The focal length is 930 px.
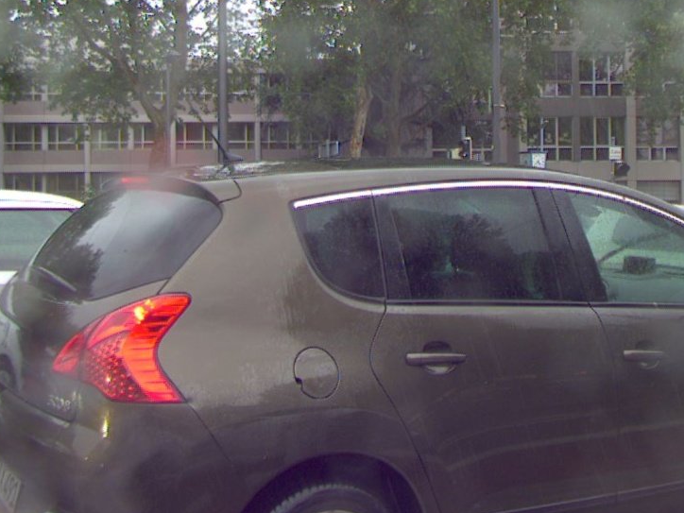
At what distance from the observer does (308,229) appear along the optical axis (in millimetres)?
2963

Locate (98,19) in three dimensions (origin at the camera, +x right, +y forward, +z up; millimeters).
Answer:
(-9274, 34755, 8683)

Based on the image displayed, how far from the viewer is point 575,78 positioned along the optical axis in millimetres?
60041

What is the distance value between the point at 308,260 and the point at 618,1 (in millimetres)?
45174

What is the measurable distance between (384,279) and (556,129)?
59.0 meters

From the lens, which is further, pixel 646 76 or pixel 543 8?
pixel 543 8

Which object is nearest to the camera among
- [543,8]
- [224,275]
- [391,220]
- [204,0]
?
[224,275]

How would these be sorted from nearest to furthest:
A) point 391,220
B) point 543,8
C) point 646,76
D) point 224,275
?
point 224,275 < point 391,220 < point 646,76 < point 543,8

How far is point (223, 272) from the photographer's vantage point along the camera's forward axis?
2.74 metres

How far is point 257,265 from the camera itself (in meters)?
2.79

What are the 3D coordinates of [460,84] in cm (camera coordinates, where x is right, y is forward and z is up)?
(567, 4411, 792)

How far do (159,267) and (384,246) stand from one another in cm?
84

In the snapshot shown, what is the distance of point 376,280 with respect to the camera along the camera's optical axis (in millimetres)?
2986

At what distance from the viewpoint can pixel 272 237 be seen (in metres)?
2.85

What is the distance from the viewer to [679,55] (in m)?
44.0

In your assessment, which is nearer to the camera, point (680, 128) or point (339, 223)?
point (339, 223)

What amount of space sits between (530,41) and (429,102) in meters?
6.98

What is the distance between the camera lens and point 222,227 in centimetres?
279

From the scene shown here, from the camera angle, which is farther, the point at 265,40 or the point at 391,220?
the point at 265,40

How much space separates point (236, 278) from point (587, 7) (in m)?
42.6

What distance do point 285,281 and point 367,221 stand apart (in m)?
0.33

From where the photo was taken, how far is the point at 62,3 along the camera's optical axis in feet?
103

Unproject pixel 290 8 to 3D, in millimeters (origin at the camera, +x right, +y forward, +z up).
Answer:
(-2532, 44865, 11677)
